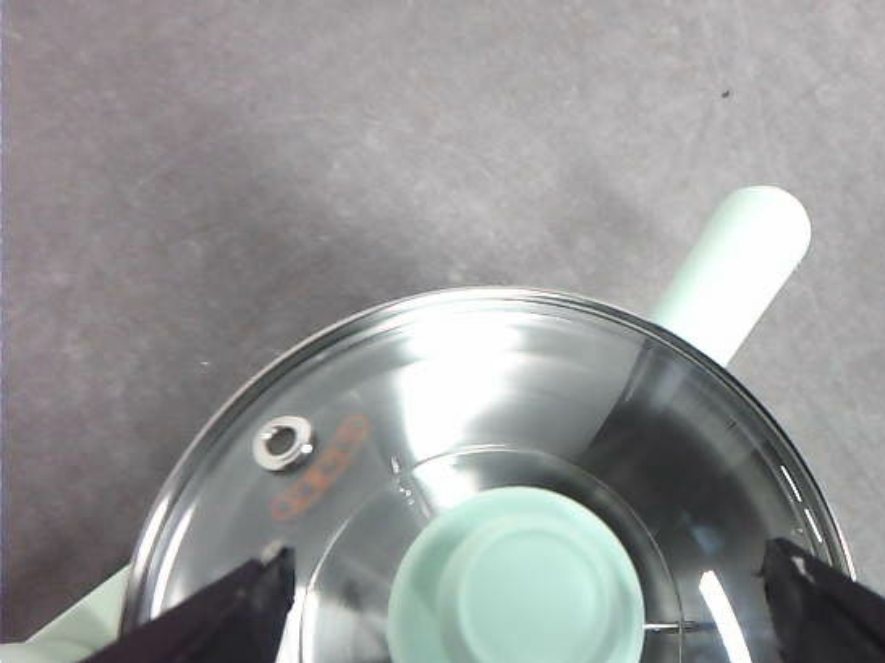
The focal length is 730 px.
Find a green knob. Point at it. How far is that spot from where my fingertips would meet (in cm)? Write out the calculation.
Where the fingertips would meet: pixel (535, 565), depth ≈ 12.3 cm
Green knob: pixel (518, 621), depth ≈ 12.0 cm
Ahead = object depth - fingertip depth = 12.0 - 12.3 = -0.3 cm
Right of the fingertips ≈ -0.3 cm
Down from the fingertips ≈ 0.8 cm
Total distance = sqrt(ahead^2 + right^2 + down^2) = sqrt((-0.3)^2 + (-0.3)^2 + 0.8^2) = 0.9 cm
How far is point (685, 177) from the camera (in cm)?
38.4
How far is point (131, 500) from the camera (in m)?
0.298
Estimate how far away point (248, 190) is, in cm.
35.3
